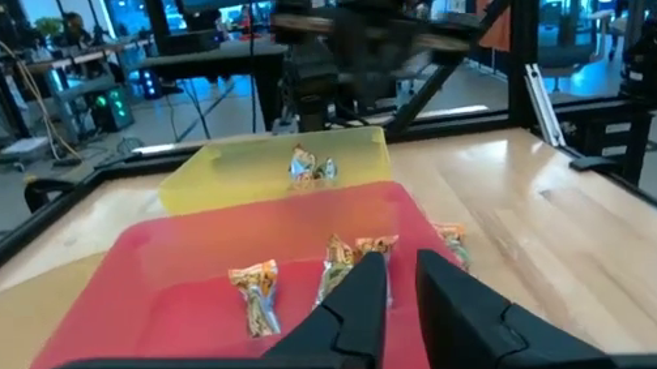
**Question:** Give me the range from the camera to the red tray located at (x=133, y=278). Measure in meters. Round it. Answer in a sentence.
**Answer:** The picture puts the red tray located at (x=133, y=278) at a depth of 0.38 m.

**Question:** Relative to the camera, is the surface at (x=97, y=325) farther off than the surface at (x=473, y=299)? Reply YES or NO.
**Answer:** YES

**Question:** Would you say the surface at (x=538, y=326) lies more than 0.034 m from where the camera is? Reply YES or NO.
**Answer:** YES

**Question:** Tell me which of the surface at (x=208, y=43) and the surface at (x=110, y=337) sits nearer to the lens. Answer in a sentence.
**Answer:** Comparing the surface at (x=208, y=43) and the surface at (x=110, y=337), the smaller distance from the camera belongs to the surface at (x=110, y=337).

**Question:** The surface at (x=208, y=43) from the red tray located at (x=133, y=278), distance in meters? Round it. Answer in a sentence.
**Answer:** The distance from the surface at (x=208, y=43) to the red tray located at (x=133, y=278) is 0.93 m.

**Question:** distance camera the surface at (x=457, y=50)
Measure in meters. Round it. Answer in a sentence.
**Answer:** The picture puts the surface at (x=457, y=50) at a depth of 0.38 m.

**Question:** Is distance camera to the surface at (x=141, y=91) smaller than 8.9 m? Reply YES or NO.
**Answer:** YES

